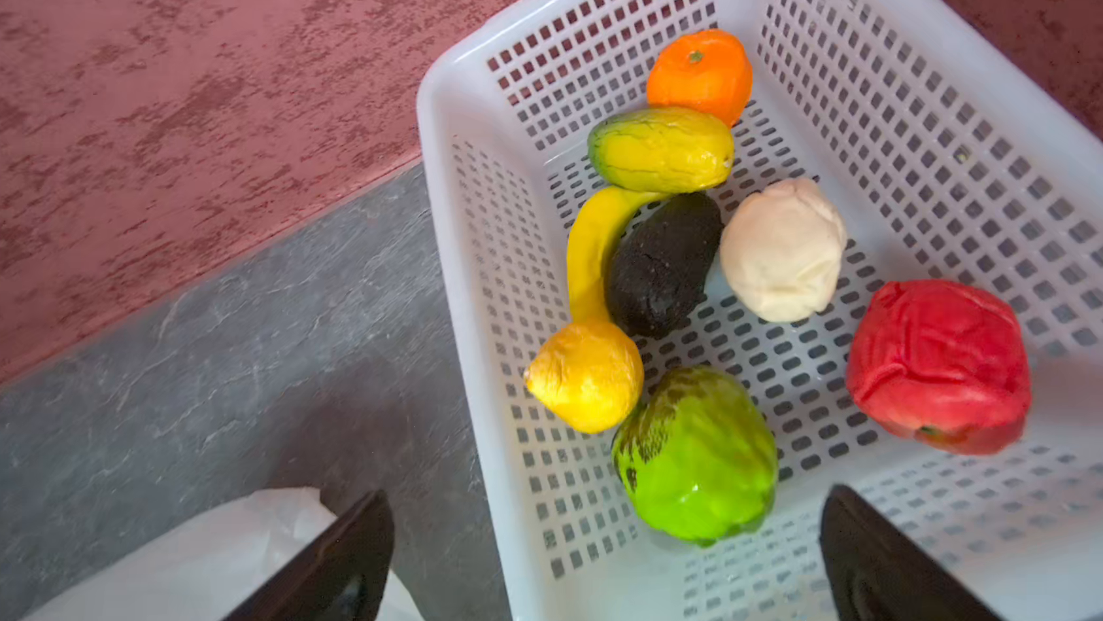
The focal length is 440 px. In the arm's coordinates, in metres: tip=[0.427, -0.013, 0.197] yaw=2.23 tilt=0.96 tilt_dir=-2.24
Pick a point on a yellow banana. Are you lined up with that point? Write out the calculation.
Yellow banana: pixel (592, 253)
Spot straight below the gripper: (678, 505)
Error right in the picture ≈ -0.051 m
Error up in the picture ≈ 0.137 m
Picture right, in the arm's axes = (cos(yaw), sin(yaw)) = (cos(2.23), sin(2.23)) = (-0.612, 0.790)
Picture up, in the arm's axes = (-sin(yaw), cos(yaw)) = (-0.790, -0.612)
Move = error right × picture right + error up × picture up = -0.051 × (-0.612, 0.790) + 0.137 × (-0.790, -0.612) = (-0.077, -0.124) m
Target = tip + move = (0.427, -0.013) + (-0.077, -0.124) = (0.350, -0.137) m
Distance to move = √((-0.077)² + (-0.124)²) = 0.146 m
Lined up (within 0.02 m)? 0.146 ≥ 0.02, so no
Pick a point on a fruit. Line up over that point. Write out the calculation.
Fruit: pixel (662, 263)
Spot straight below the gripper: (678, 505)
Error right in the picture ≈ -0.002 m
Error up in the picture ≈ 0.114 m
Picture right, in the arm's axes = (cos(yaw), sin(yaw)) = (cos(2.23), sin(2.23)) = (-0.612, 0.790)
Picture up, in the arm's axes = (-sin(yaw), cos(yaw)) = (-0.790, -0.612)
Move = error right × picture right + error up × picture up = -0.002 × (-0.612, 0.790) + 0.114 × (-0.790, -0.612) = (-0.089, -0.071) m
Target = tip + move = (0.427, -0.013) + (-0.089, -0.071) = (0.338, -0.084) m
Distance to move = √((-0.089)² + (-0.071)²) = 0.114 m
Lined up already (within 0.02 m)? 0.114 ≥ 0.02, so no
